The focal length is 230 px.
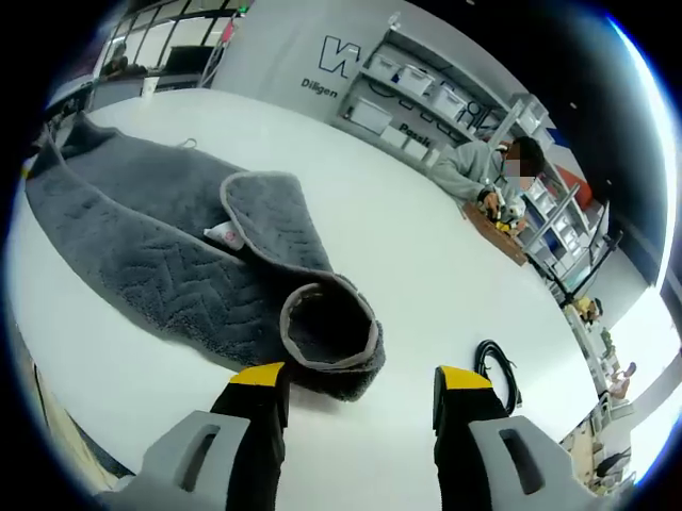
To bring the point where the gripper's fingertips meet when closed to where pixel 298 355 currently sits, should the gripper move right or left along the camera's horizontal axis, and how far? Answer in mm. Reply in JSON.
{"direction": "left", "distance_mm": 41}

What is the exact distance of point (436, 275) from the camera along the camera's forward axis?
342mm

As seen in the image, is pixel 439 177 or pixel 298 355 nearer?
pixel 298 355

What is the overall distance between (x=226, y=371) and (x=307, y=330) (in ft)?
0.208

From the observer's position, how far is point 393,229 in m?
0.384

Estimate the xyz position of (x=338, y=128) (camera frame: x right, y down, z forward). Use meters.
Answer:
(-0.144, -1.390, 2.001)

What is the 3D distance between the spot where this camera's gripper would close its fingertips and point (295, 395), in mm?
60

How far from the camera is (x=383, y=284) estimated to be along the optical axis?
0.261 m

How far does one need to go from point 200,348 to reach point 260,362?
43 millimetres

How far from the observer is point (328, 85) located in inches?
78.28

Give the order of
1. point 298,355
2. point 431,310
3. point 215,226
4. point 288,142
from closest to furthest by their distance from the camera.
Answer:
1. point 298,355
2. point 215,226
3. point 431,310
4. point 288,142

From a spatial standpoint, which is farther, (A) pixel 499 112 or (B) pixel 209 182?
(A) pixel 499 112

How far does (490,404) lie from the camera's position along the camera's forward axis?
6.1 centimetres

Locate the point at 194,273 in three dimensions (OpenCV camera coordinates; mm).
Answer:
(-118, 7, 138)

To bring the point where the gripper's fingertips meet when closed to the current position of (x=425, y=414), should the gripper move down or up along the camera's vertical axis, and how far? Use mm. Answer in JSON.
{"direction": "down", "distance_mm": 78}

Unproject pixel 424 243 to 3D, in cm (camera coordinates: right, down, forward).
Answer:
(13.7, -3.9, 41.2)

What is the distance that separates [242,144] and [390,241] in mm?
346

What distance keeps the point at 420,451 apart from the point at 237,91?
317.5 centimetres

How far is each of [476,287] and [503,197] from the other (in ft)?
3.285

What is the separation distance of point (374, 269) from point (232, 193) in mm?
184

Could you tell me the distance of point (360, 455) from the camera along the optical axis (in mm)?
115

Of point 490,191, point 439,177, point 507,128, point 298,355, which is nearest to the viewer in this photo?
point 298,355

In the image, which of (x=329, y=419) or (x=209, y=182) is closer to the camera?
(x=329, y=419)

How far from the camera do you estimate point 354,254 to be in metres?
0.275

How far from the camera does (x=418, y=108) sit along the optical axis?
2.111 meters

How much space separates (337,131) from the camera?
35.40 inches

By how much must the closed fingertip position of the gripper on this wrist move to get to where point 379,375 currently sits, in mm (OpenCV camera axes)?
(12, 38, 45)
